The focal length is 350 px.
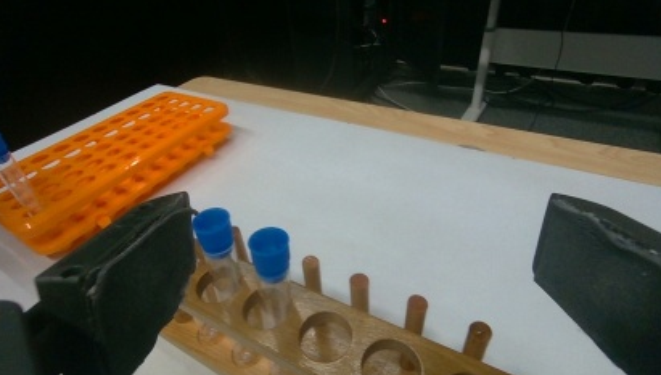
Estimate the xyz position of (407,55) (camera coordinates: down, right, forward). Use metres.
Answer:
(-0.744, 0.435, 1.965)

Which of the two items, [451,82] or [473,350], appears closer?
[473,350]

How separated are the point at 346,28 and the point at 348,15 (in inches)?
2.11

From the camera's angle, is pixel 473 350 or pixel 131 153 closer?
pixel 473 350

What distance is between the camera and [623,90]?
173.3cm

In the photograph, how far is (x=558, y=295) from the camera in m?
0.079

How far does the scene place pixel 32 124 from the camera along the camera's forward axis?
995mm

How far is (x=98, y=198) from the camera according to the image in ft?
1.099

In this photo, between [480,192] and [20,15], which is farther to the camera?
[20,15]

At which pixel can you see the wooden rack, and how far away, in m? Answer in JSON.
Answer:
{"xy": [333, 335], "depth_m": 0.161}

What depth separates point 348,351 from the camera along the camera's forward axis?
0.144 metres

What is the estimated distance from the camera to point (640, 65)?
131.4 centimetres

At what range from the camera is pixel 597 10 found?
59.44 inches

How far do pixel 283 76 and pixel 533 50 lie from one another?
3.569ft

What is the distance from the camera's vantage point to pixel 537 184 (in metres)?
0.338

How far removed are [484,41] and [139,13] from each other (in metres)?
1.367

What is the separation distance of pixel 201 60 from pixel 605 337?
67.39 inches

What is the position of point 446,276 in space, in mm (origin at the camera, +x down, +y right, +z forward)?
(67, 88, 266)
